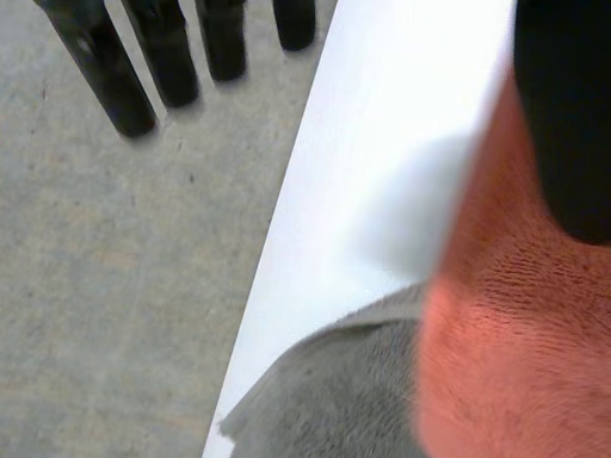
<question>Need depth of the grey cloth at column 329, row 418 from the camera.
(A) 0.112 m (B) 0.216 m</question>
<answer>B</answer>
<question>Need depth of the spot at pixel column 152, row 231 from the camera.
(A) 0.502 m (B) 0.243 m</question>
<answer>A</answer>
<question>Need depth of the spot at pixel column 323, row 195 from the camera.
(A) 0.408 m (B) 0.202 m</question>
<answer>A</answer>
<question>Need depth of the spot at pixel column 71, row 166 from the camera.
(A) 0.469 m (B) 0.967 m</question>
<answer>A</answer>
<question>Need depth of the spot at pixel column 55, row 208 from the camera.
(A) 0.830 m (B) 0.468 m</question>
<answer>B</answer>
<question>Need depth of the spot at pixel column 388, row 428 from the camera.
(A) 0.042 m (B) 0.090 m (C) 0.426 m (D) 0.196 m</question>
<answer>D</answer>
